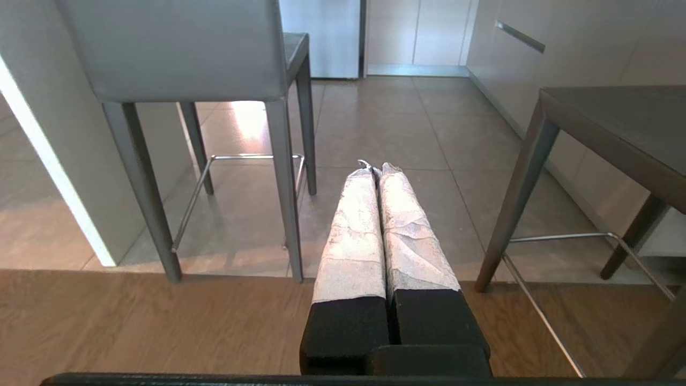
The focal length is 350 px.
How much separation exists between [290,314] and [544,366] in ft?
2.064

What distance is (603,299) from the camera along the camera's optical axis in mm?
951

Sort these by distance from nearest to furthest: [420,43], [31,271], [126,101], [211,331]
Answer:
[126,101], [211,331], [31,271], [420,43]

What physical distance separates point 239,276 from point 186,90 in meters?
0.560

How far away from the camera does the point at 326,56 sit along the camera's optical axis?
2.369m

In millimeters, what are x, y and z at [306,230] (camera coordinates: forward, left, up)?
(1181, 130, -111)

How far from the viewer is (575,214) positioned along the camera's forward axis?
1.243m

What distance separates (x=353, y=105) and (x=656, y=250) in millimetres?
1560

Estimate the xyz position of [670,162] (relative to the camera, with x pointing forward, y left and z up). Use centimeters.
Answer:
(43.1, -41.0, 4.4)

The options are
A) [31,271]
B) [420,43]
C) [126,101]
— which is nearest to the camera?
[126,101]

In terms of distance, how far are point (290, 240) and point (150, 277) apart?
0.448m

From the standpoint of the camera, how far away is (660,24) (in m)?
0.879

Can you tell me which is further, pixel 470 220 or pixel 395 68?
pixel 395 68

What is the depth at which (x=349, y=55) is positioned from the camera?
236.0 centimetres

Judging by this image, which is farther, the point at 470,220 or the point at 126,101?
the point at 470,220

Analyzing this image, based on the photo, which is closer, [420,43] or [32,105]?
[32,105]

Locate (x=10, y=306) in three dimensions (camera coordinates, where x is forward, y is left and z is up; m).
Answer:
(0.908, 0.892, -0.292)

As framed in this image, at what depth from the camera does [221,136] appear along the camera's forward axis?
1728 mm

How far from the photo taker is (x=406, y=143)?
1.691 meters

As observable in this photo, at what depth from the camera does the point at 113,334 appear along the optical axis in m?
0.850

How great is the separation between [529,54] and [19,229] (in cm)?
211.0

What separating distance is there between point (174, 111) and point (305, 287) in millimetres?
895

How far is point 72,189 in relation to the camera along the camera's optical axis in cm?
85.3
